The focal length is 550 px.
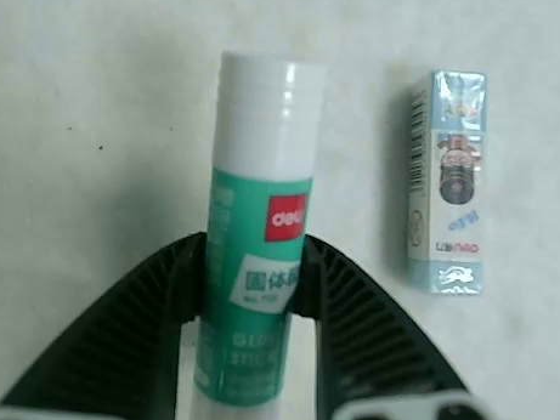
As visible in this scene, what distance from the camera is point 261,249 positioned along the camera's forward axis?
11.3 centimetres

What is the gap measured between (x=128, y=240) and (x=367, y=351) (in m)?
0.08

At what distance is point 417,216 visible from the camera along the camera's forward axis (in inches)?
5.92

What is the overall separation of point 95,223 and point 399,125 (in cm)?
9.0

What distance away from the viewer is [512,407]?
0.16 meters

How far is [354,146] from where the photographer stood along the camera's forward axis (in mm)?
157

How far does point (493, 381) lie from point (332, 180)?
7.3 cm

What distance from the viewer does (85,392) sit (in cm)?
8.6

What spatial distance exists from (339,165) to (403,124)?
23 mm

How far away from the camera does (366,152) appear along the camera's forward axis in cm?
15.7

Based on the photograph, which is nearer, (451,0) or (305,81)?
(305,81)

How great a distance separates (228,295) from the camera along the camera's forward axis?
116 mm

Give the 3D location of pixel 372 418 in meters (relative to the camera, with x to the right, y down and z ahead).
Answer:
(0.013, 0.029, 0.079)

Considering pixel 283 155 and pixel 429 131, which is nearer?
pixel 283 155

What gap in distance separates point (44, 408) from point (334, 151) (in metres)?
0.10

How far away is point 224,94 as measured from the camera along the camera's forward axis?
4.35 inches

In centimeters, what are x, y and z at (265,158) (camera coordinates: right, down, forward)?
(-0.3, -1.0, 10.8)

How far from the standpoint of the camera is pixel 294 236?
115 millimetres

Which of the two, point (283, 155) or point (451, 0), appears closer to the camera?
point (283, 155)

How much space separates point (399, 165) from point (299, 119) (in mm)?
60

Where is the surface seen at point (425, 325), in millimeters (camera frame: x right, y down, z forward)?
(41, 33, 157)
